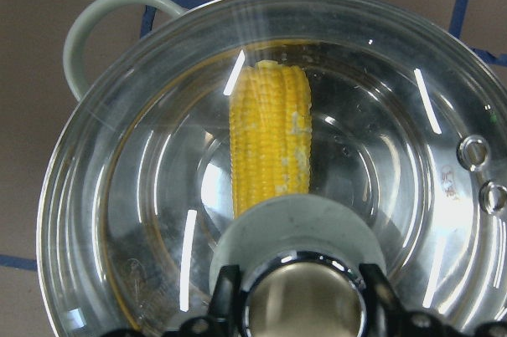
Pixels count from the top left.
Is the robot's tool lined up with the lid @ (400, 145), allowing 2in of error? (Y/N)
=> N
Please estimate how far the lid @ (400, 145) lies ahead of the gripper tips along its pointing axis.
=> To be level with the lid @ (400, 145), the gripper must still advance 4.1in.
